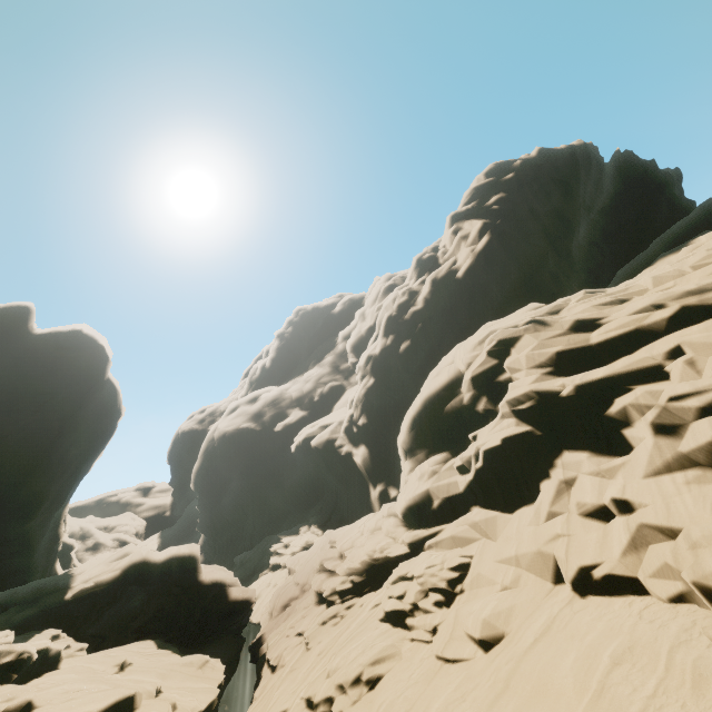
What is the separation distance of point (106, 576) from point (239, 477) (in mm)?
42287

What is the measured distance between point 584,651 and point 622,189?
5436 cm

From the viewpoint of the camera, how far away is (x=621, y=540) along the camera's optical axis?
10.1 meters

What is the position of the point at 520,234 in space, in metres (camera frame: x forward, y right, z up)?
(37.34, 17.21, 12.78)

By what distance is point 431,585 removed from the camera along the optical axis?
15.3m

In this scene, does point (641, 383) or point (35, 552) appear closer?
point (641, 383)

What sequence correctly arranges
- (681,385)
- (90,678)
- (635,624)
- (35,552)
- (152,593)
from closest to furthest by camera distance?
(635,624) < (681,385) < (90,678) < (152,593) < (35,552)

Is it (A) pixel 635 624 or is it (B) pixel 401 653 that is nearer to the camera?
(A) pixel 635 624

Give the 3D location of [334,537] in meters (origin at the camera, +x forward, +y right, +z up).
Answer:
(25.66, -1.56, -13.11)

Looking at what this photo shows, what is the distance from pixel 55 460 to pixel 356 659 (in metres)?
31.6

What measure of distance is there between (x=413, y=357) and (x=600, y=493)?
99.3 feet

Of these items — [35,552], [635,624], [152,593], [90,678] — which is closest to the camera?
[635,624]

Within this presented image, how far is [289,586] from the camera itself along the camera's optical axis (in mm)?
29688

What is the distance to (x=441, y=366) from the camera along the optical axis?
79.8 ft

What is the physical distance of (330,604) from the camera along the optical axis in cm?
1983

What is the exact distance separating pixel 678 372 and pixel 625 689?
30.1ft

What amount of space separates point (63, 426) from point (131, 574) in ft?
54.1

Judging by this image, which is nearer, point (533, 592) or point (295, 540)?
point (533, 592)

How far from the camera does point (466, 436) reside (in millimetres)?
20375

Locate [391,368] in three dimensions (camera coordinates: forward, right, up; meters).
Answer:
(43.25, 4.26, -1.55)

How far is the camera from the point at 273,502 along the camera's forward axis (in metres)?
57.2

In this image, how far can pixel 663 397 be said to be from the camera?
10.7m

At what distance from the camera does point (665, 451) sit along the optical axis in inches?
412
